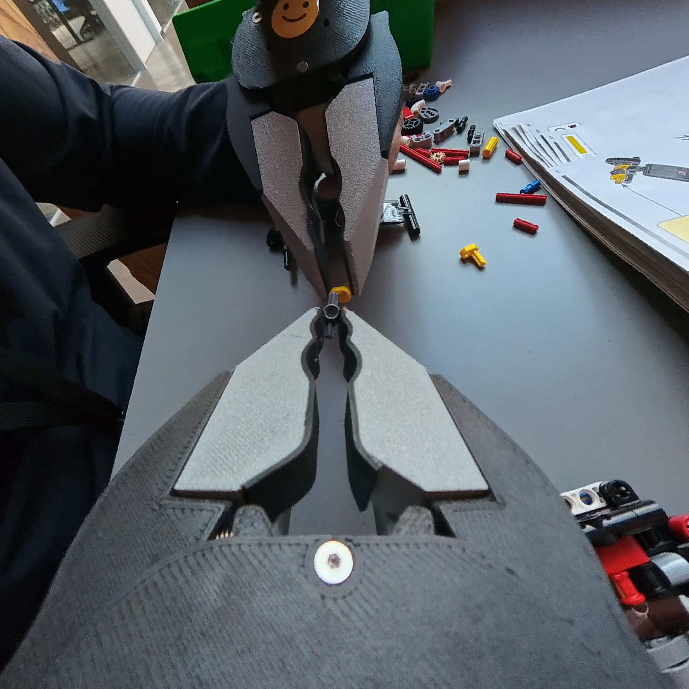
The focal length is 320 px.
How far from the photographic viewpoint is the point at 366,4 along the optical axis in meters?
0.152

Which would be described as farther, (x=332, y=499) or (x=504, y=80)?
(x=504, y=80)

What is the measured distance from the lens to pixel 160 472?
0.066 m

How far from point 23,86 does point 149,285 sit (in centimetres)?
89.3

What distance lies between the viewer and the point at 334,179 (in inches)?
8.22

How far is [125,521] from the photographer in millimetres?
57

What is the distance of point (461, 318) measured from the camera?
0.195m

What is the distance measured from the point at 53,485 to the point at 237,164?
27.7cm

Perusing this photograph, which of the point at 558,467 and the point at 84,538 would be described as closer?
the point at 84,538

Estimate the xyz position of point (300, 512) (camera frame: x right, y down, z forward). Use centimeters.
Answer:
(-2.3, 8.6, 16.1)

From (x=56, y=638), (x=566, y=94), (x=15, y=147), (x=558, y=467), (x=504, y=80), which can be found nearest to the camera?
(x=56, y=638)

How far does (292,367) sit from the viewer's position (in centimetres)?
9.7

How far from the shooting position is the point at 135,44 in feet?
10.692

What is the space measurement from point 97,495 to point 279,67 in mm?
291

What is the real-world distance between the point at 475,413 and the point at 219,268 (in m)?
0.250

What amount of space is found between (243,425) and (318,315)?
60 mm

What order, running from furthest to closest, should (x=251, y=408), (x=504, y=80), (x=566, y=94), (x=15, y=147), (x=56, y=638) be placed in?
(x=504, y=80) > (x=566, y=94) > (x=15, y=147) > (x=251, y=408) > (x=56, y=638)

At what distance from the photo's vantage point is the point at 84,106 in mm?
264

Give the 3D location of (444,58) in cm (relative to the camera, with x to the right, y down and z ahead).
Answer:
(10.9, -31.5, 35.7)

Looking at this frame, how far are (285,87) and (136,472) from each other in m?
0.186

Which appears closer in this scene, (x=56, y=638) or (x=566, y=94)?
(x=56, y=638)

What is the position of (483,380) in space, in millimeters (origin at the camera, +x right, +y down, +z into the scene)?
(74, 20, 174)

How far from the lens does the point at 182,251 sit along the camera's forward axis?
0.973 feet
